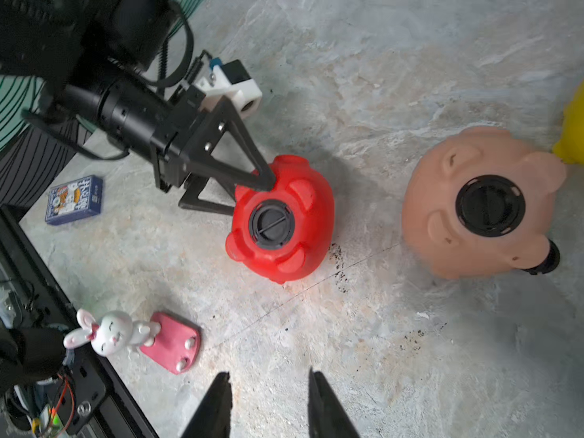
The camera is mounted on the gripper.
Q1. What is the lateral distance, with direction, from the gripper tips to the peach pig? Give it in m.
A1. 0.147 m right

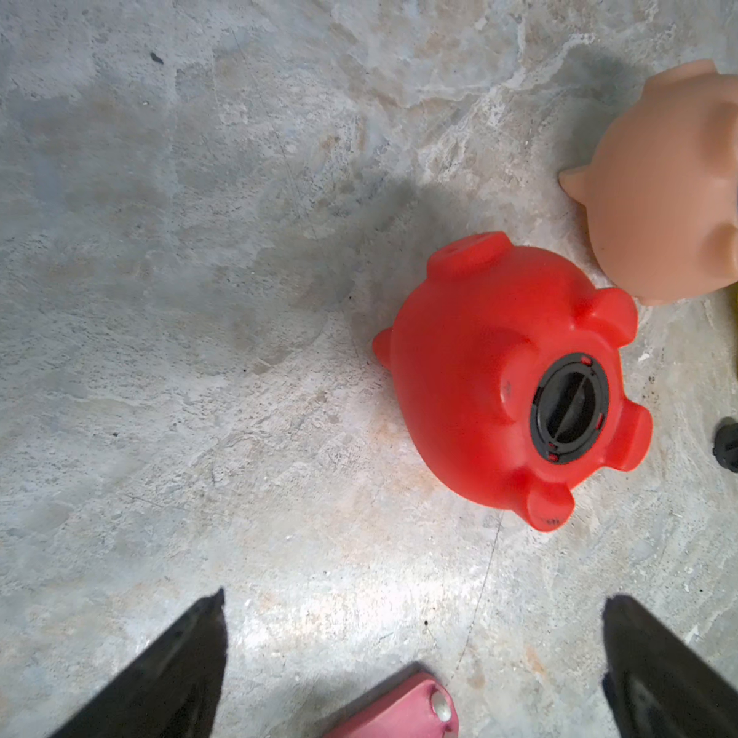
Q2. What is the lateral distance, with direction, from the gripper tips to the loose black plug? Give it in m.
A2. 0.259 m right

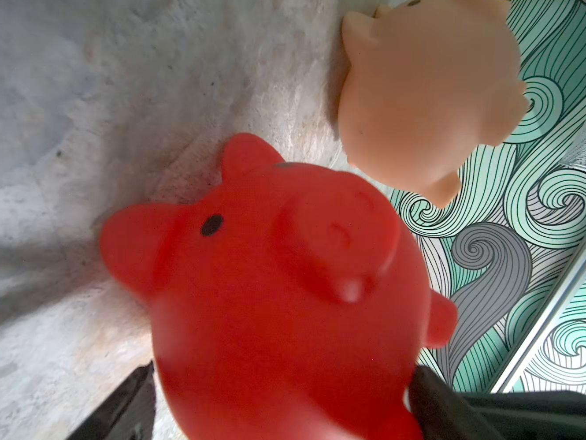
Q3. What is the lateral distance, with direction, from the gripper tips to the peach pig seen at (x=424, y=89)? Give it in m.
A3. 0.083 m right

